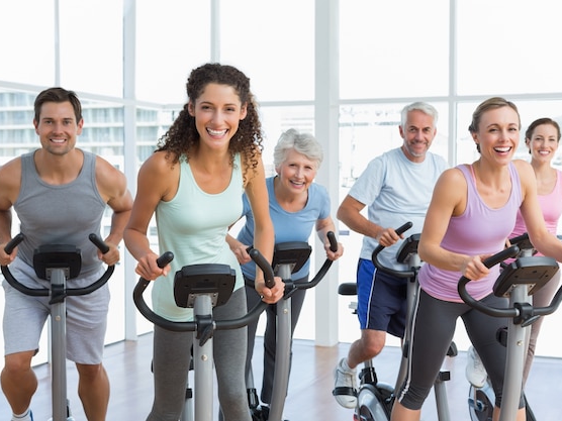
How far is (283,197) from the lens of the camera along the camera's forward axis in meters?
3.86

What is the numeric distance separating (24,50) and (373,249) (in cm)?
288

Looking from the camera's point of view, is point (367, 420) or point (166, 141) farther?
point (367, 420)

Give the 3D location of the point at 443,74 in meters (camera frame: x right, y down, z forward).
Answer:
(1.26, -1.06, 6.43)

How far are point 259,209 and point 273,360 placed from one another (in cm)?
117

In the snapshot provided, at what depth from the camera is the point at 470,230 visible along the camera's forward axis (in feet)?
9.96

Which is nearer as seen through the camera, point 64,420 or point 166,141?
point 166,141

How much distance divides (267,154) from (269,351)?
3.28 meters

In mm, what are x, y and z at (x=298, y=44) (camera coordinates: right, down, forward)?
(145, -1356, 6792)

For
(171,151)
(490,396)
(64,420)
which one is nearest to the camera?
(171,151)

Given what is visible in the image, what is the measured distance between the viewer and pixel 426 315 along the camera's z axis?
3156 millimetres

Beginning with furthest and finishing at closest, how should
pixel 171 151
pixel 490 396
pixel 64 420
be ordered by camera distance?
pixel 490 396 > pixel 64 420 > pixel 171 151

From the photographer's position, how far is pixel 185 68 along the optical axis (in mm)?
7100

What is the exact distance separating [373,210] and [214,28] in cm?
326

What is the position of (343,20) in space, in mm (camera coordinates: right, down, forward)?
(499, -1526, 6668)

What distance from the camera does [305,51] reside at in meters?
6.78

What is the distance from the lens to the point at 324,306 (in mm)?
6658

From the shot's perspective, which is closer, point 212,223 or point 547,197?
point 212,223

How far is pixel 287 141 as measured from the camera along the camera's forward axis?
3.77 meters

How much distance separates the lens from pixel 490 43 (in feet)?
20.6

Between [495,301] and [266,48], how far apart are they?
4.17 metres

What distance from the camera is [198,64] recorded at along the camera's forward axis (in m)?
7.05

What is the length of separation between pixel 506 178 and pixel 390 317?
1.34 meters
